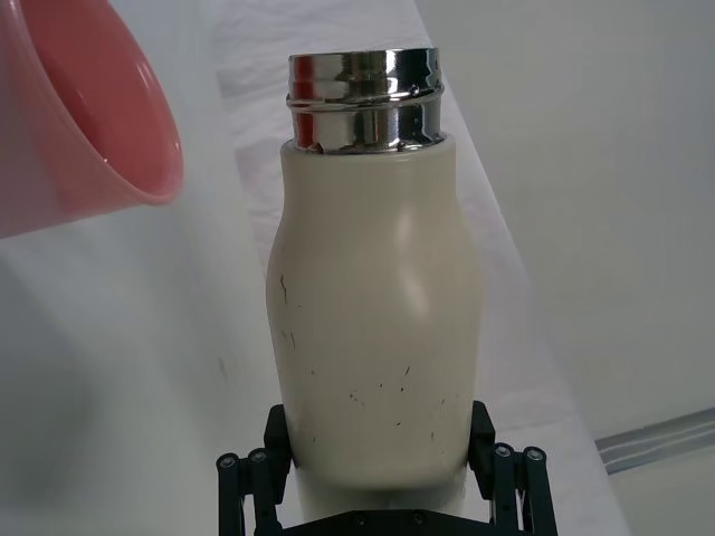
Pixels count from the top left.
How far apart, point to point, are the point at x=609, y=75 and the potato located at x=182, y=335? no potato in view
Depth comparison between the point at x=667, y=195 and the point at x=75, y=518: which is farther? the point at x=667, y=195
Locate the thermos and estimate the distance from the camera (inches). x=372, y=312, 4.7 inches
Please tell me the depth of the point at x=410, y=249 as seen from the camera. 4.6 inches
